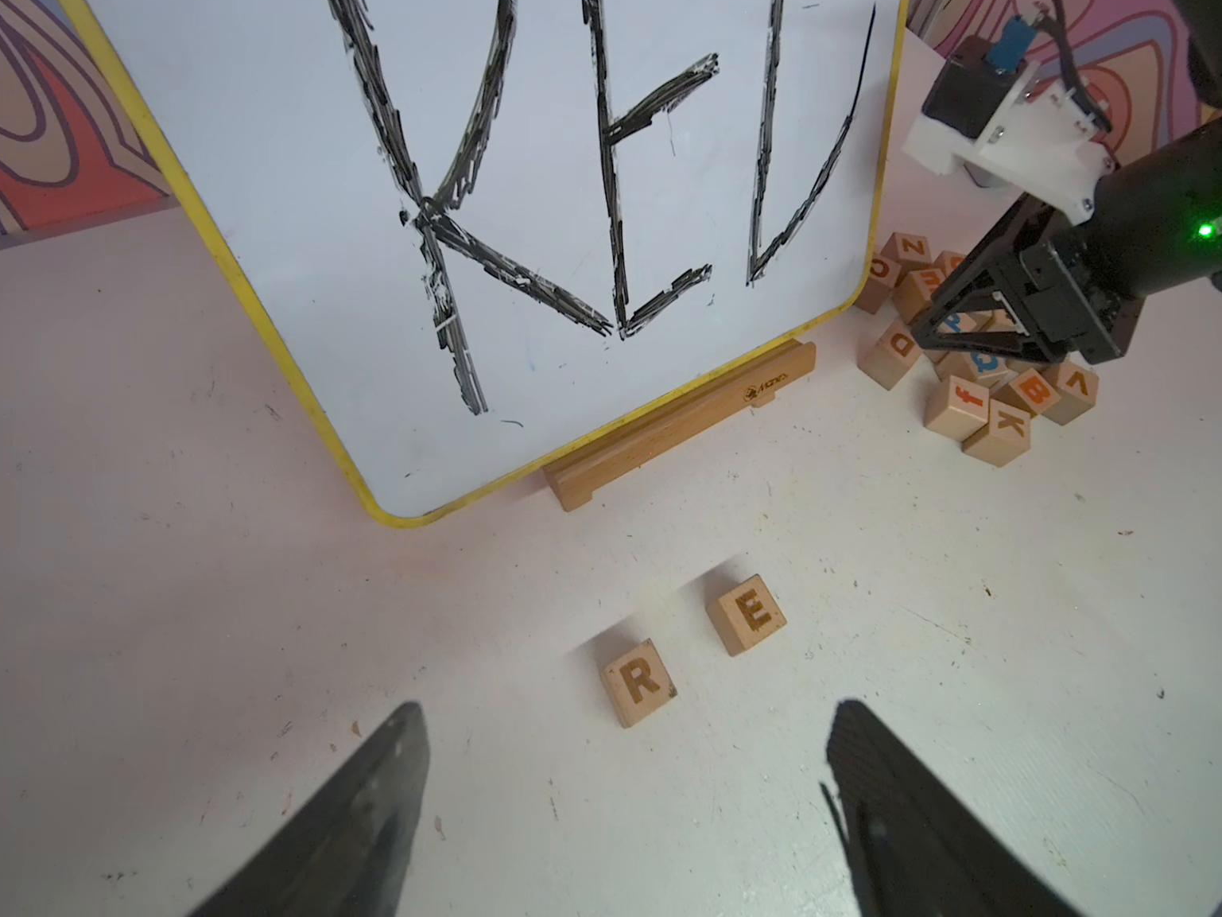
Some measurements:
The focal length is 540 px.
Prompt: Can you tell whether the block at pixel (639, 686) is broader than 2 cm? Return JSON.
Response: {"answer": true}

